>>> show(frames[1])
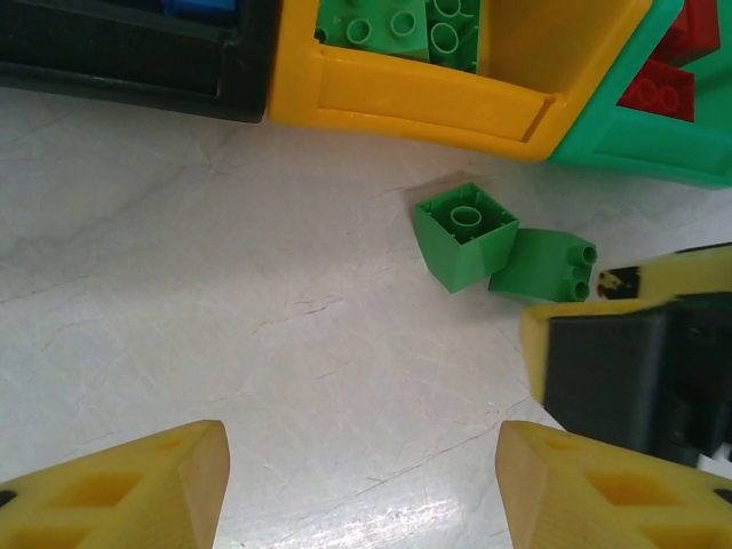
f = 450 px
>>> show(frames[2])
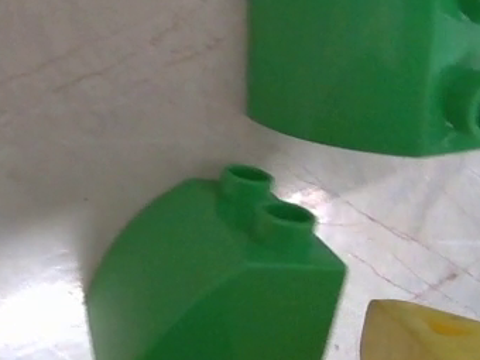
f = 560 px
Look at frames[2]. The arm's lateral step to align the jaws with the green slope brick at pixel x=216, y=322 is 0.6 cm right.
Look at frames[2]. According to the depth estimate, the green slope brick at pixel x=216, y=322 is 7.7 cm from the camera.
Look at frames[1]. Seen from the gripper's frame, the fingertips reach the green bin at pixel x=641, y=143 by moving 12.5 cm right, 3.9 cm up and 13.5 cm forward.
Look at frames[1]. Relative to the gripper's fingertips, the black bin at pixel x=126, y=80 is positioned 7.2 cm left, 6.6 cm up and 8.1 cm forward.
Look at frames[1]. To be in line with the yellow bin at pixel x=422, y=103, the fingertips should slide 2.3 cm right.
